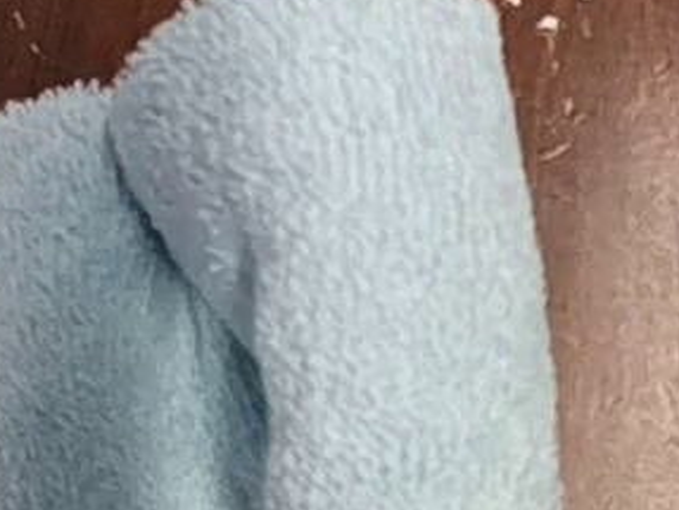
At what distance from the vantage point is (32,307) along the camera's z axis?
0.11 metres

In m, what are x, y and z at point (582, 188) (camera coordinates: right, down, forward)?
(0.038, -0.011, 0.121)

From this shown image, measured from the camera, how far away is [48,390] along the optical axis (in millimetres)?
108

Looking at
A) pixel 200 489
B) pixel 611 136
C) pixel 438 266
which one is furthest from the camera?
pixel 611 136

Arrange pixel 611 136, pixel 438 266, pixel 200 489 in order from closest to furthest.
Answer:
1. pixel 438 266
2. pixel 200 489
3. pixel 611 136

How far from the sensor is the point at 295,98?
7.8 centimetres

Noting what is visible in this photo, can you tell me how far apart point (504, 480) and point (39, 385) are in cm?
6.8

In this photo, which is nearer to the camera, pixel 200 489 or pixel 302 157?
pixel 302 157

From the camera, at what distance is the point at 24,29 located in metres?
0.13

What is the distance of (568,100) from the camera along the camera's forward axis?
125 mm

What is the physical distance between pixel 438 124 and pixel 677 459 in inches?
2.75

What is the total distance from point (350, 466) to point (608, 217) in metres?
0.07

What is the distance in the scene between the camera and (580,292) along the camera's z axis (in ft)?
0.39

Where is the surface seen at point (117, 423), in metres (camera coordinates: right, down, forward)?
(-0.031, 0.023, 0.105)

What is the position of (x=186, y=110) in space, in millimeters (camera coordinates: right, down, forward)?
(-16, -15, 84)

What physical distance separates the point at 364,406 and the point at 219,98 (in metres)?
0.04

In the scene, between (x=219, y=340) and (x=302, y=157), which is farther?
(x=219, y=340)

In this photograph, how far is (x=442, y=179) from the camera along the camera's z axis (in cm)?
7.6

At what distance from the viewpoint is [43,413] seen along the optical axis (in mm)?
107

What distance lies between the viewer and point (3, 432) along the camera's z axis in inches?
4.20

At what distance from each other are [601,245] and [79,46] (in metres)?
0.09

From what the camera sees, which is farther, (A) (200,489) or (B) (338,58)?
(A) (200,489)
